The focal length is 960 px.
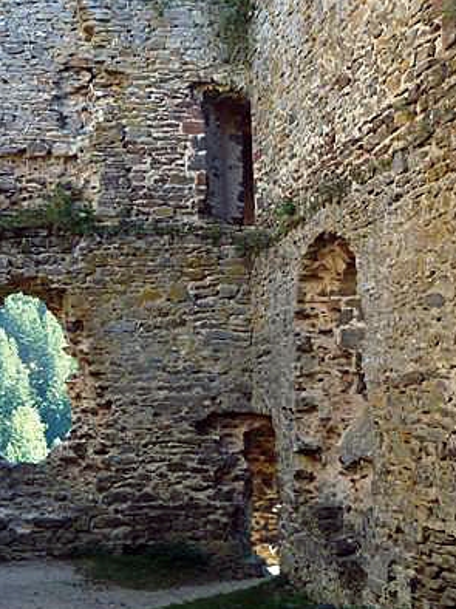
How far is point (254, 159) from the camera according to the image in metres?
12.8

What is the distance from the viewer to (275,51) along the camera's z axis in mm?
12183

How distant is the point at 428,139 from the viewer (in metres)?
7.44

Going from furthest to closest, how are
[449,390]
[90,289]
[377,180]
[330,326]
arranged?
[90,289]
[330,326]
[377,180]
[449,390]

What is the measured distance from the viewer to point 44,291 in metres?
13.0

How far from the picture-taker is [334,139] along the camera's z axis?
9.80 meters

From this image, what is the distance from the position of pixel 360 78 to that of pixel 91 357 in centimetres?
564

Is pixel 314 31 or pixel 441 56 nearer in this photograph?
pixel 441 56

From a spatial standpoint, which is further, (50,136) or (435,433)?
(50,136)

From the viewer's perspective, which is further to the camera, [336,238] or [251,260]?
[251,260]

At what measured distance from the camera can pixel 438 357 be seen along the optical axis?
731 cm

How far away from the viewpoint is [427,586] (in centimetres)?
743

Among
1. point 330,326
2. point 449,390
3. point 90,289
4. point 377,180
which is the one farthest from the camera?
point 90,289

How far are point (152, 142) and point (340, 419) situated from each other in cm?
541

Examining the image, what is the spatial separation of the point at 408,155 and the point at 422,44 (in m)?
0.90

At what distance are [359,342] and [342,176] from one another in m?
1.65

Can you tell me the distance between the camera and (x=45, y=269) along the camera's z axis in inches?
508

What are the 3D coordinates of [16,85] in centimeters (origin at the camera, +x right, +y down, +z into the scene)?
(-307, -318, 1353)

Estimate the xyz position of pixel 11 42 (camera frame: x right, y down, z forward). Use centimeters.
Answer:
(-316, -384, 1358)

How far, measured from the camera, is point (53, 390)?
5043 cm

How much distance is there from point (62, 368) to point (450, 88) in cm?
4514

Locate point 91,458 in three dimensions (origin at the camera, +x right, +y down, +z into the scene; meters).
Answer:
(-1.81, 2.03, 12.72)

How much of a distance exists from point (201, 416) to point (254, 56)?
504 cm
